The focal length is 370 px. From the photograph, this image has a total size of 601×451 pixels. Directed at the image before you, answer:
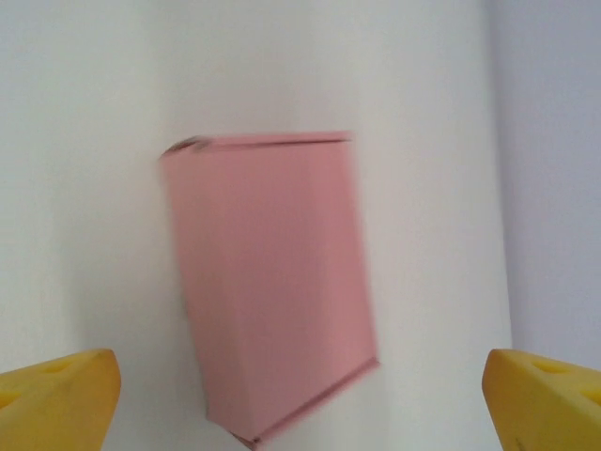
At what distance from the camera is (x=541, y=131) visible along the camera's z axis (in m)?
0.472

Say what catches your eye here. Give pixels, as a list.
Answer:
- paper box (272, 282)

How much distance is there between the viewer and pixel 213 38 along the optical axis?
0.209 m

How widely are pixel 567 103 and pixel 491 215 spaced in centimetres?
16.7

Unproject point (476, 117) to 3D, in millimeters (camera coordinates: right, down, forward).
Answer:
(205, -126, 428)

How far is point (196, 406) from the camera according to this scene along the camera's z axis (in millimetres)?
196

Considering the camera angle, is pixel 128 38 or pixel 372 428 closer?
pixel 128 38

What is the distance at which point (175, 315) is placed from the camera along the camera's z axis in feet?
0.623

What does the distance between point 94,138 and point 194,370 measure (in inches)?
5.01

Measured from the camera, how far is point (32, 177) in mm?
152

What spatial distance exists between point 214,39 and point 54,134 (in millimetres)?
102

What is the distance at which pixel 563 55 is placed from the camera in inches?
17.42

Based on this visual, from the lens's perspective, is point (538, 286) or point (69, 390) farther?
point (538, 286)

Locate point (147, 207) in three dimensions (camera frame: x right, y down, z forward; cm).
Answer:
(-7.7, -0.9, 18.3)

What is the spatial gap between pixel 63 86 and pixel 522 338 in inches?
22.94

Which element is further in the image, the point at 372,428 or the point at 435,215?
the point at 435,215

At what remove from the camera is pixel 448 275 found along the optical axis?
376 millimetres

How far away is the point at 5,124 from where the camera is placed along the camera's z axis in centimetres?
14.6
